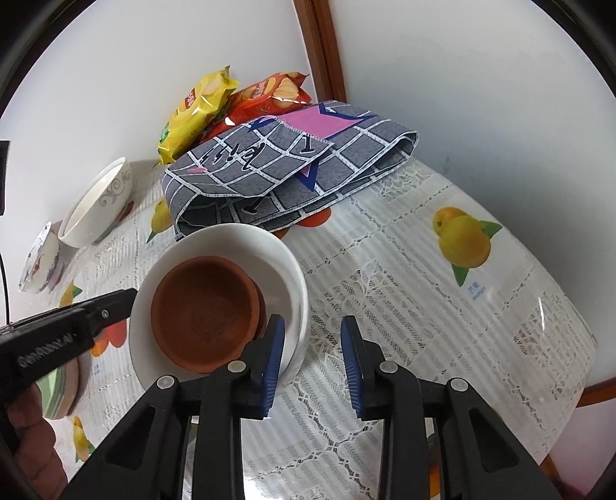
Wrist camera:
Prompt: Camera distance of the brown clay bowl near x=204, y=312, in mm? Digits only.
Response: 142

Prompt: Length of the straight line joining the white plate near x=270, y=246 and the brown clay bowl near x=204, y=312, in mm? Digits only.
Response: 62

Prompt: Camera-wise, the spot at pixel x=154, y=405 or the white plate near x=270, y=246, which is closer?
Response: spot at pixel x=154, y=405

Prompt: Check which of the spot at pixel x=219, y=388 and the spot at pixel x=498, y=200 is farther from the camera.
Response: spot at pixel x=498, y=200

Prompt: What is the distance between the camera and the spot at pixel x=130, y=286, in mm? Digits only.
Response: 216

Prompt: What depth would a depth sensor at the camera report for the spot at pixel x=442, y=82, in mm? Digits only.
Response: 236

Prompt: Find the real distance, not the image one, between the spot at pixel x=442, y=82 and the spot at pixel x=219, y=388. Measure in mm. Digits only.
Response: 418

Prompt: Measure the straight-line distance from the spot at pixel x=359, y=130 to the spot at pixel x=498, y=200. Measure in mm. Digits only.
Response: 250

